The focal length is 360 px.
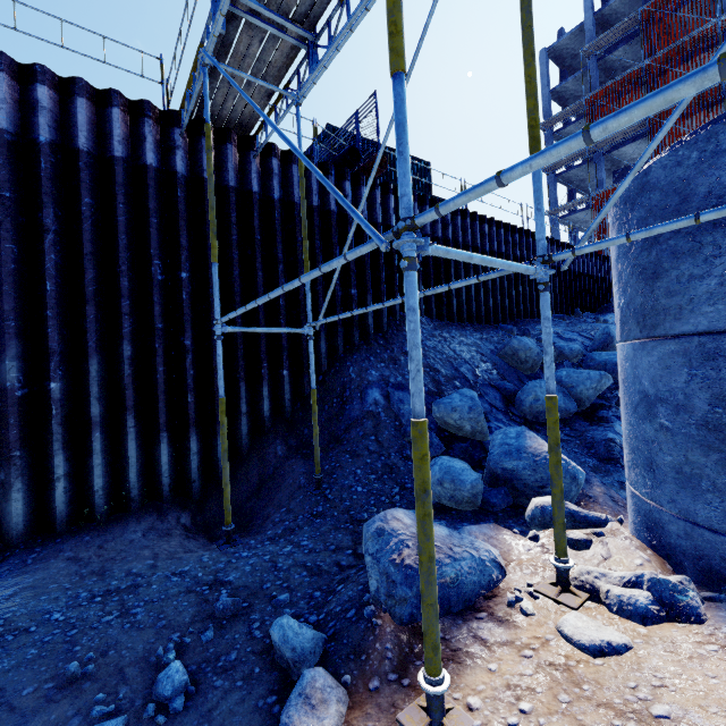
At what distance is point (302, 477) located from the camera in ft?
21.9

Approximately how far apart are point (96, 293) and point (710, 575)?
855 centimetres

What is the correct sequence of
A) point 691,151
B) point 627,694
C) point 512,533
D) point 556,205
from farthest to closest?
point 556,205 > point 512,533 > point 691,151 > point 627,694

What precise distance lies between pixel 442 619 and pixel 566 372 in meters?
7.55

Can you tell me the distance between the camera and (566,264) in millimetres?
2840

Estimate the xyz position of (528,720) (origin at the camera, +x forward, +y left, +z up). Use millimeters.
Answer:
(1925, -875, -1898)

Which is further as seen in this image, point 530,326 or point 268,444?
point 530,326

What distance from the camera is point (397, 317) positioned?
10297mm

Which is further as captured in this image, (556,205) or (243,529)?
(556,205)

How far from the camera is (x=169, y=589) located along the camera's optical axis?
4.07 meters

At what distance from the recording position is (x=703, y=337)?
2.76 m

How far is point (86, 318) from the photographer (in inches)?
241

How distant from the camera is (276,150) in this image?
8.33 metres

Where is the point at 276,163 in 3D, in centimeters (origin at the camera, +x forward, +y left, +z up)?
(830, 199, 455)

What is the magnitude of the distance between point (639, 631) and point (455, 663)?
4.02ft

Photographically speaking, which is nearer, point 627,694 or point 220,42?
point 627,694

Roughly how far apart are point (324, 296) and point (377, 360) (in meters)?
2.06

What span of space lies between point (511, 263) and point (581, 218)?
3878 centimetres

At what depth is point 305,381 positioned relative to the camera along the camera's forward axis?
8500 millimetres

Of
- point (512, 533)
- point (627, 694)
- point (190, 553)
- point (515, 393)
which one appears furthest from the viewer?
point (515, 393)

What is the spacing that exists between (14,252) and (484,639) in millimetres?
7941

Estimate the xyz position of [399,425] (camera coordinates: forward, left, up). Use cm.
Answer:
(745, -76, -129)

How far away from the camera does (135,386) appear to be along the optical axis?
6.54 meters
